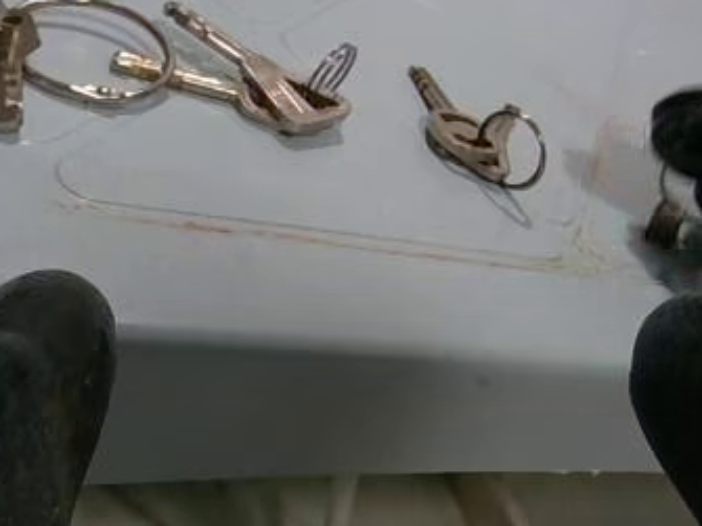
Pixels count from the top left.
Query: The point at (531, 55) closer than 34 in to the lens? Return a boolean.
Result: true
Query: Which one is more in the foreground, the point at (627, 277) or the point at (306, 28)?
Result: The point at (627, 277) is nearer the lens.
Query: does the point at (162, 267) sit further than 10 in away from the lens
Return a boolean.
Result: false
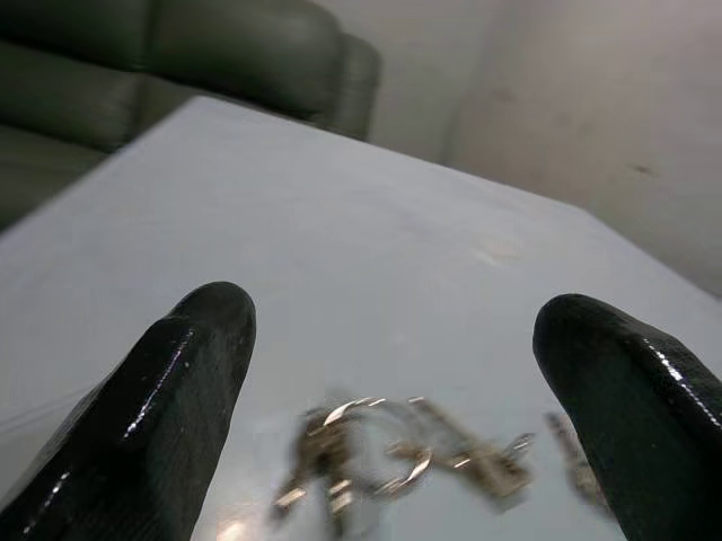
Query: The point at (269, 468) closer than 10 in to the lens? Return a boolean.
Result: true
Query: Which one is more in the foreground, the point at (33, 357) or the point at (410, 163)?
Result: The point at (33, 357) is nearer the lens.
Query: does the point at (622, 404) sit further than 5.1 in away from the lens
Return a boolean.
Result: false
